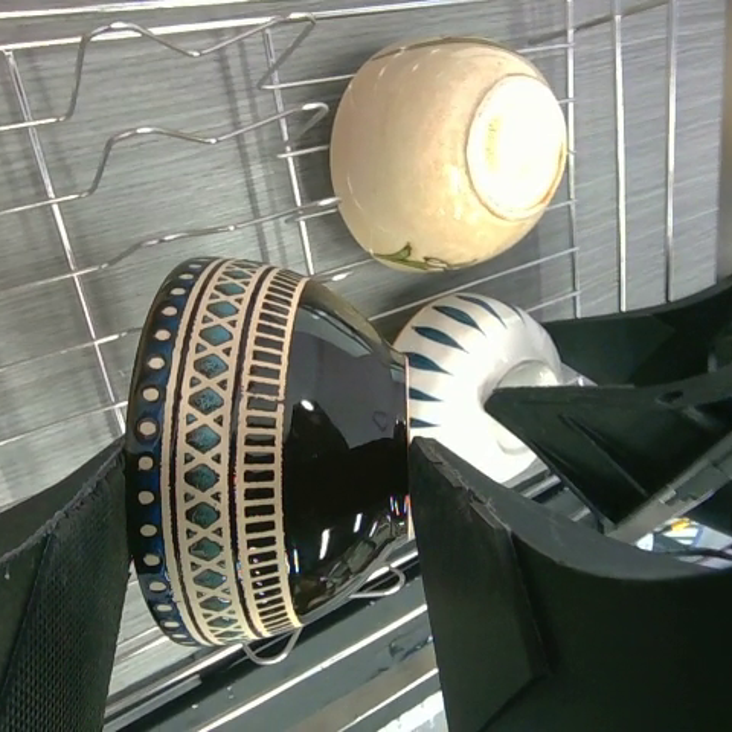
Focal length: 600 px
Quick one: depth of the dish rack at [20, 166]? 25.4cm
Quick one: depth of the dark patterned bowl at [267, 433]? 12.0cm
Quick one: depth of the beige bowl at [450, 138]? 24.5cm
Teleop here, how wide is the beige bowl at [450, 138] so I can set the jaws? 10.5cm
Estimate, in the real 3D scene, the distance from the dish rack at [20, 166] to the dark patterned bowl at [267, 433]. 20.1cm
